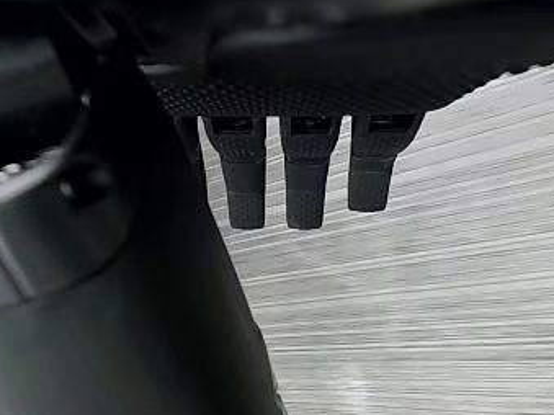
- Depth estimate for the spot at x=546, y=195, please.
[1] 55.7 cm
[2] 78.6 cm
- [1] 55.7 cm
- Depth estimate for the spot at x=414, y=69, please.
[1] 6.9 cm
[2] 3.5 cm
[3] 1.8 cm
[4] 0.9 cm
- [1] 6.9 cm
- Depth estimate for the spot at x=486, y=128, please.
[1] 61.3 cm
[2] 119.1 cm
- [1] 61.3 cm
- Depth estimate for the spot at x=479, y=316, please.
[1] 23.8 cm
[2] 58.1 cm
[3] 37.2 cm
- [2] 58.1 cm
- Depth estimate for the spot at x=227, y=347, please.
[1] 3.7 cm
[2] 2.2 cm
[3] 1.3 cm
[4] 6.1 cm
- [4] 6.1 cm
- Depth estimate for the spot at x=456, y=121, please.
[1] 131.9 cm
[2] 15.0 cm
[3] 63.9 cm
[4] 31.0 cm
- [3] 63.9 cm
- Camera distance of the spot at x=453, y=412?
[1] 120.7 cm
[2] 28.1 cm
[3] 58.2 cm
[4] 13.6 cm
- [3] 58.2 cm
